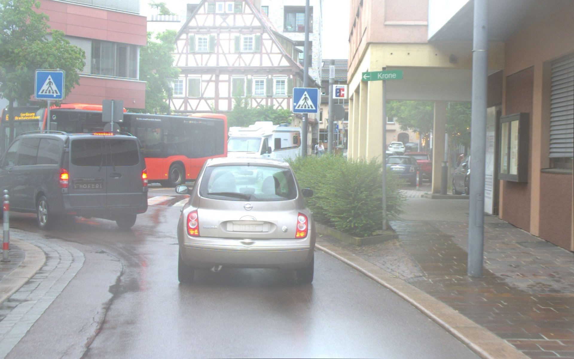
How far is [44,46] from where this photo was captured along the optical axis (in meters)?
29.3

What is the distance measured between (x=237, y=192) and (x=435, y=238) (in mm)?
5803

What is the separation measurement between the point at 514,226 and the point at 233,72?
52711 mm

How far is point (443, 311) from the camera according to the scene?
10.3 m

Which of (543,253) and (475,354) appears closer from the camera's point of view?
(475,354)

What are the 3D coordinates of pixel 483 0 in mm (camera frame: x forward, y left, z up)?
(14430, -2802, 2454)

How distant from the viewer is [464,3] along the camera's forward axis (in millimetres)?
16220

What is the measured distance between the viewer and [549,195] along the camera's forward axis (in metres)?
16.8

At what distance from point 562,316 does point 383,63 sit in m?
11.0

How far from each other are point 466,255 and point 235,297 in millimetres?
4198

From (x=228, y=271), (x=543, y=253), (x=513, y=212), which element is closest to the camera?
(x=228, y=271)

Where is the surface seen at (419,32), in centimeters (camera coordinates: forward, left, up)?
(2011, -264, 280)

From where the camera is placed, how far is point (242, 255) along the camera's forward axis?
38.3 ft

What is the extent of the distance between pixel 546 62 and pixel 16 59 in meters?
17.7

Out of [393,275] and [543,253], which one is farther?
[543,253]

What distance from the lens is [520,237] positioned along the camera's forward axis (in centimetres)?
1728

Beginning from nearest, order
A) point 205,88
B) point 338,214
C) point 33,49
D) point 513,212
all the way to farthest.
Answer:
point 338,214
point 513,212
point 33,49
point 205,88

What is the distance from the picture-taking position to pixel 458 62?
66.2 feet

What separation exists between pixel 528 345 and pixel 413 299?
9.08ft

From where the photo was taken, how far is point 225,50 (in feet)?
231

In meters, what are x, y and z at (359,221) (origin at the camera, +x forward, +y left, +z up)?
(16.95, -1.23, -0.75)

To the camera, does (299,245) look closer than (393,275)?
Yes

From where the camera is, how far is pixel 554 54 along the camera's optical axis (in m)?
16.7
